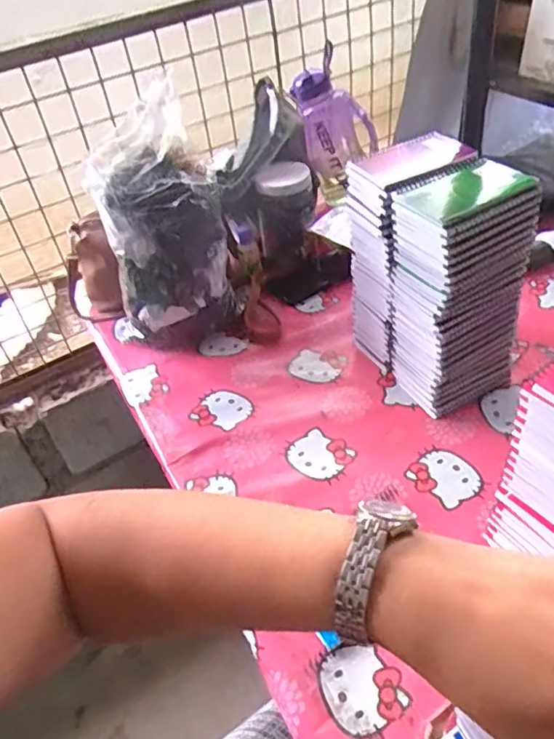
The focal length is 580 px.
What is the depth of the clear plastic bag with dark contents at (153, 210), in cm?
86.0
